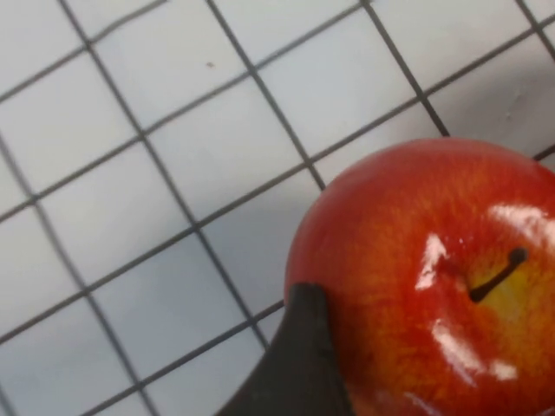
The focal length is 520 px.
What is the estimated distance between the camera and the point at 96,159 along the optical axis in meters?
0.198

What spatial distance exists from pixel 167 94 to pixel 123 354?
0.321ft

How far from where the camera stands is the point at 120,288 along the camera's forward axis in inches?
7.66

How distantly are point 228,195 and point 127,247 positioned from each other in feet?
0.138

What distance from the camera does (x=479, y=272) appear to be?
95 millimetres

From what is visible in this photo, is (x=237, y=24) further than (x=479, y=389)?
Yes

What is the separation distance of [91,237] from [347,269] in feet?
0.415

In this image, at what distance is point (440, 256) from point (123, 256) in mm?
132

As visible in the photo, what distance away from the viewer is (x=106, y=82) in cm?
19.9

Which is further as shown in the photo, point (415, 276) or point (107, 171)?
point (107, 171)

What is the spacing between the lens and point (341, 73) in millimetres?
192

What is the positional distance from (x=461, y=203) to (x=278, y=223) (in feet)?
0.325

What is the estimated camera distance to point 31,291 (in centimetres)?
19.7

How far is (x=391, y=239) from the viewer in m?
0.098

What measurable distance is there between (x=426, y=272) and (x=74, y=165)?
0.488ft

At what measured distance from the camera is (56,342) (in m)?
0.195

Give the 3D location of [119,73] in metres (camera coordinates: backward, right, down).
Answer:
(-0.199, -0.058, -0.053)

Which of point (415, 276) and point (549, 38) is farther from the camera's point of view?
point (549, 38)

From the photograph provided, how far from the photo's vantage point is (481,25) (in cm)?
18.8

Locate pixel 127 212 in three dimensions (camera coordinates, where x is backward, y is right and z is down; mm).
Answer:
(-196, -55, -1)

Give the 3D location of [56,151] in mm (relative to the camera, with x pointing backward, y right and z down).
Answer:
(-199, -82, -24)
